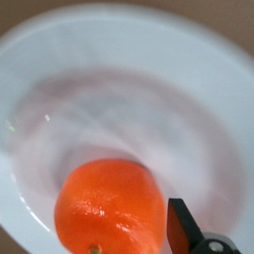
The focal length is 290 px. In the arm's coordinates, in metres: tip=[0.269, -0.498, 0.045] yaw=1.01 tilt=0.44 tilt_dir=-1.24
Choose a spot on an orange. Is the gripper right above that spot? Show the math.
Orange: pixel (110, 214)
Going straight down, the gripper lands at: (84, 212)
Gap right in the image ≈ 0.015 m
Gap up in the image ≈ 0.000 m
Image right, in the arm's axes = (cos(yaw), sin(yaw)) = (cos(1.01), sin(1.01)) = (0.532, 0.847)
Image up, in the arm's axes = (-sin(yaw), cos(yaw)) = (-0.847, 0.532)
Move = gap right × image right + gap up × image up = 0.015 × (0.532, 0.847) + 0.000 × (-0.847, 0.532) = (0.008, 0.013) m
Target = tip + move = (0.269, -0.498) + (0.008, 0.013) = (0.277, -0.485) m
Distance to move = √(0.008² + 0.013²) = 0.015 m
Lined up (within 0.02 m)? 0.015 < 0.02, so yes
